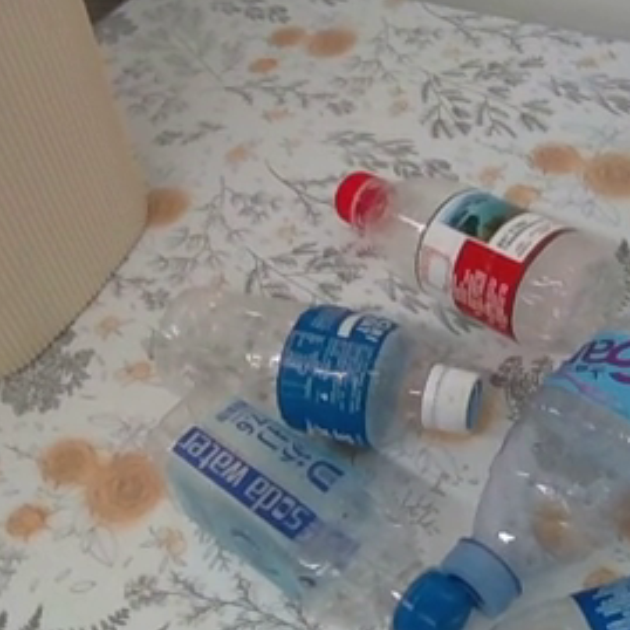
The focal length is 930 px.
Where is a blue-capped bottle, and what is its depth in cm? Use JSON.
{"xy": [607, 441], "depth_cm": 39.7}
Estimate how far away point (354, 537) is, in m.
0.381
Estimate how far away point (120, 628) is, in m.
0.433
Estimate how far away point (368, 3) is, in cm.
73.9
